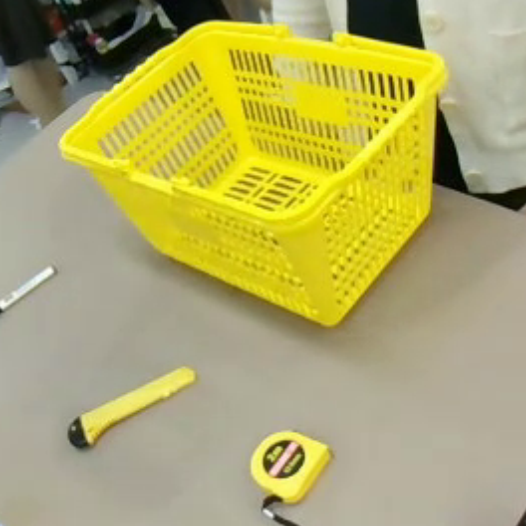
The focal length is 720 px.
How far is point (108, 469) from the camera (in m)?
0.705
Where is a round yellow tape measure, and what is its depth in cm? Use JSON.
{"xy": [287, 461], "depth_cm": 62.4}
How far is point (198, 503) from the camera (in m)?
0.650
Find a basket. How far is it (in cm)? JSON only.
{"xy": [265, 152], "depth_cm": 90.8}
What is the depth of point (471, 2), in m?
0.675
